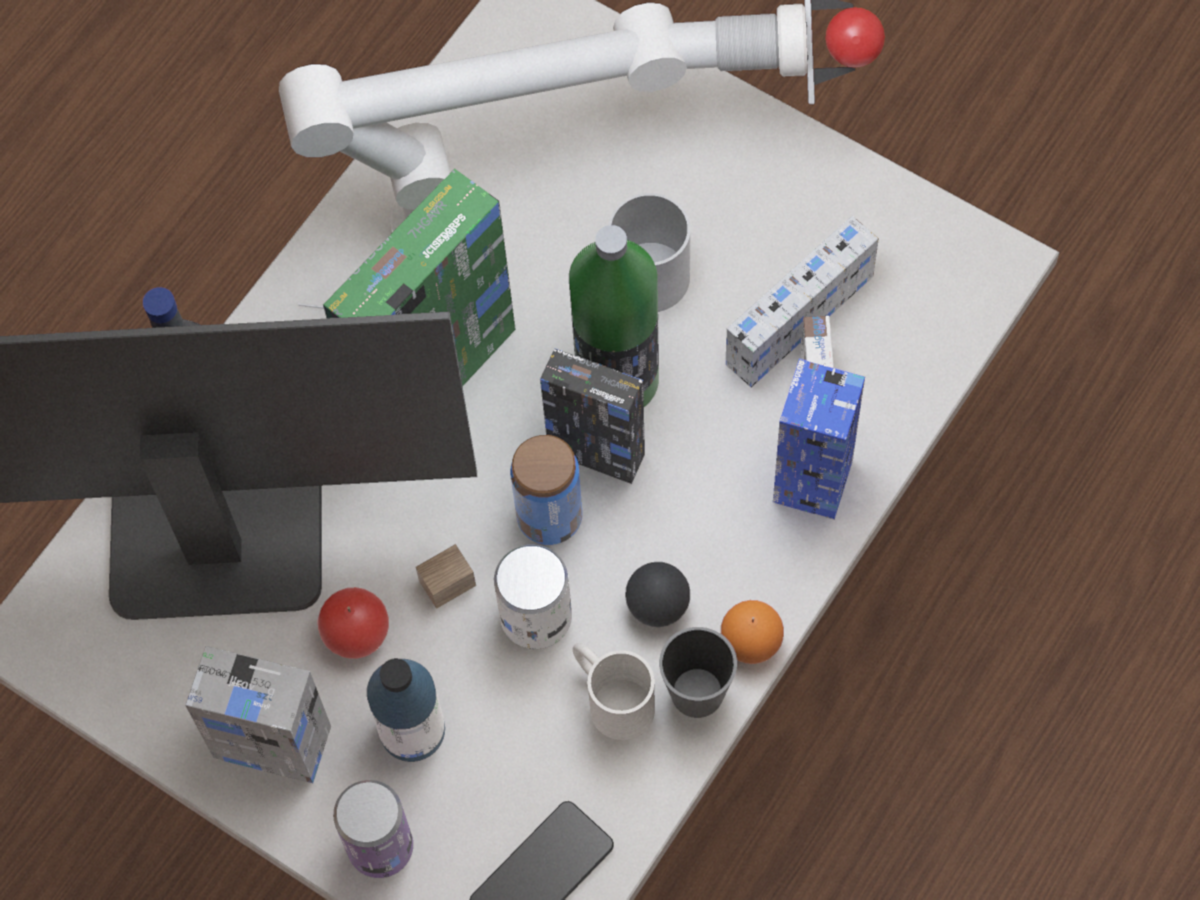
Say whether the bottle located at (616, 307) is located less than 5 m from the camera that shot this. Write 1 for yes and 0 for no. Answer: 1
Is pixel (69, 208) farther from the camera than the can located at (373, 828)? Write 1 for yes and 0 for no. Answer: 1
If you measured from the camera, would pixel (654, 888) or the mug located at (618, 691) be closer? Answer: mug located at (618, 691)
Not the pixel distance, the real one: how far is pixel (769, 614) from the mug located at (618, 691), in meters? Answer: 0.17
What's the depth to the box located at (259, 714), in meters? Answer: 2.49
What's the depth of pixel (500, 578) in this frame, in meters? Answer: 2.61
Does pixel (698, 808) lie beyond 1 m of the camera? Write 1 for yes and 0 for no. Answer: 1
